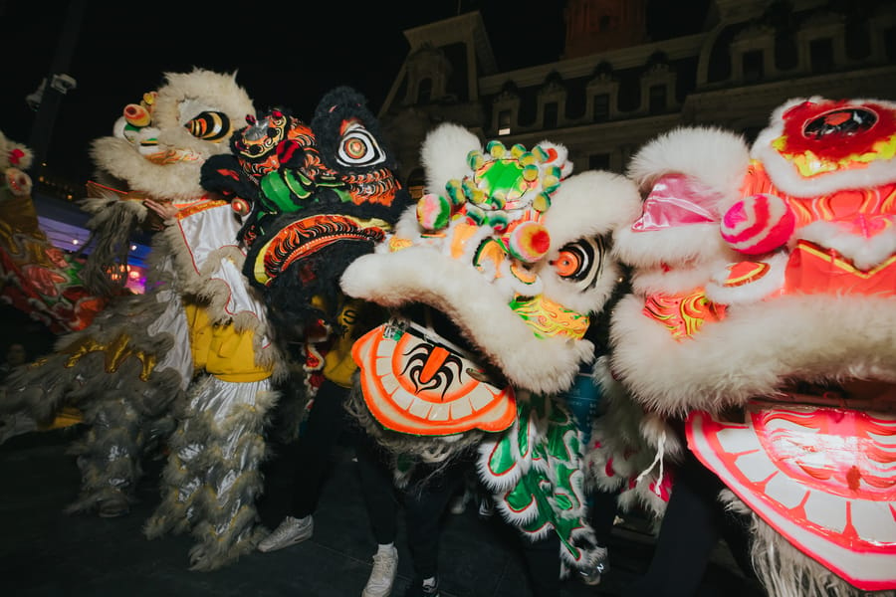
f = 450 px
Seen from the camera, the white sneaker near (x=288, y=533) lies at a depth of 175 centimeters.
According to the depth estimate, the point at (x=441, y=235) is 135 centimeters from the camera.
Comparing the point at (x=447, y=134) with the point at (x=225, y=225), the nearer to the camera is the point at (x=447, y=134).
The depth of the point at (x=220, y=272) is 167 centimeters.
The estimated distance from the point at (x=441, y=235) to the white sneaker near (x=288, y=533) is 132 centimeters.
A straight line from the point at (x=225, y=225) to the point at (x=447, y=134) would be 93 centimeters long.
